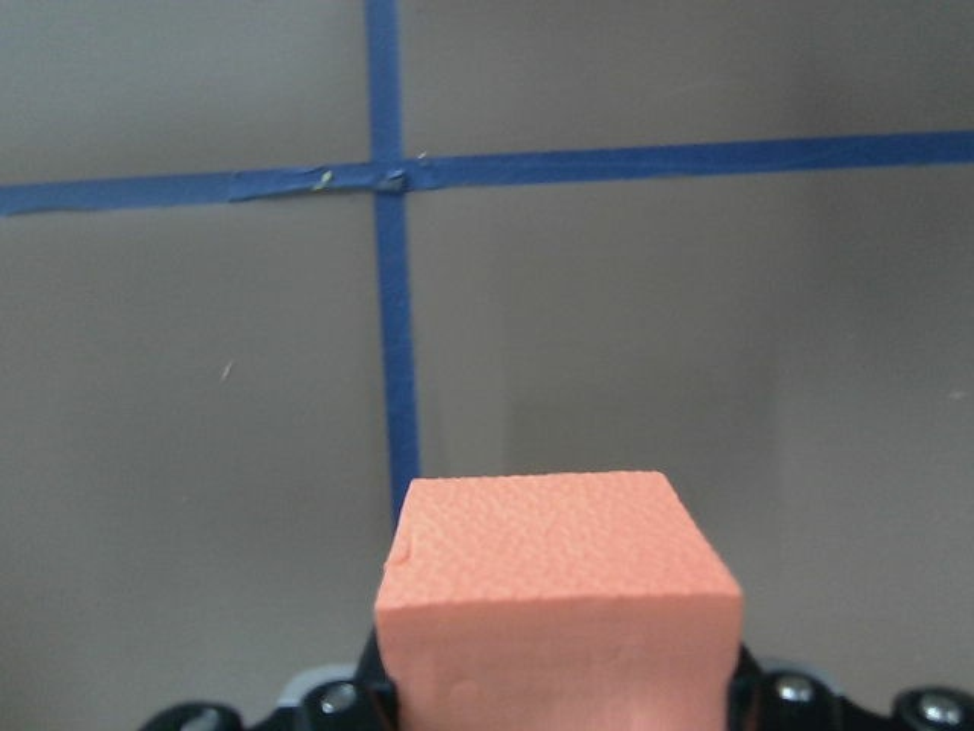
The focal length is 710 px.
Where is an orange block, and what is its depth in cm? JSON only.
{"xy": [550, 602], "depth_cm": 11.6}
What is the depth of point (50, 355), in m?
0.23
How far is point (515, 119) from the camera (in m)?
0.22
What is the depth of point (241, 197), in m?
0.22
